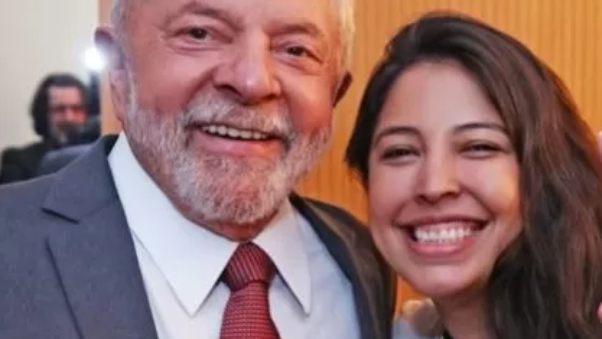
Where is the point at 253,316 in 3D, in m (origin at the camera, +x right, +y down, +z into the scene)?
(-0.05, 0.17, 1.11)

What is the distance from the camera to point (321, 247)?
4.25 feet

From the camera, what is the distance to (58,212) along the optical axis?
1060 millimetres

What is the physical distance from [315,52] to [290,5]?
65mm

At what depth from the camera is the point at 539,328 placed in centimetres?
117

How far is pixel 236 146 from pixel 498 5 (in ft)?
3.44

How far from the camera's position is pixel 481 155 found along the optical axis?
1174 millimetres

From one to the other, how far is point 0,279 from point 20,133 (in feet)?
13.3

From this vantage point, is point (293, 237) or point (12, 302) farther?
point (293, 237)

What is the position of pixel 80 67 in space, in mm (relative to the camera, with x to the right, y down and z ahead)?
(-1118, -516, 4975)

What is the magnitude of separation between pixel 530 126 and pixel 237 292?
402 millimetres

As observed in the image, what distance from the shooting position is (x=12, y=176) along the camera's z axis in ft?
12.3

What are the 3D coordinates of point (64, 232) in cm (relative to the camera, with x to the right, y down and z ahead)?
(-25, 7, 104)

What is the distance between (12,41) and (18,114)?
0.36 m

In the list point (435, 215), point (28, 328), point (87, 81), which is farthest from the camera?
point (87, 81)

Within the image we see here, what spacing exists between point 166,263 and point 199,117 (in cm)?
17

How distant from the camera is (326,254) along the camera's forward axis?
1292 millimetres

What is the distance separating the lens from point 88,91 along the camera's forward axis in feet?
13.7

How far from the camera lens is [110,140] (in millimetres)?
1214

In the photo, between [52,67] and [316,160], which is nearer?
[316,160]

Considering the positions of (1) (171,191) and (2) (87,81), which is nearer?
(1) (171,191)

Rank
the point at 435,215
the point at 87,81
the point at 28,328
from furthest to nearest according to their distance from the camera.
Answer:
the point at 87,81
the point at 435,215
the point at 28,328

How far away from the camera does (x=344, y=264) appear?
127cm
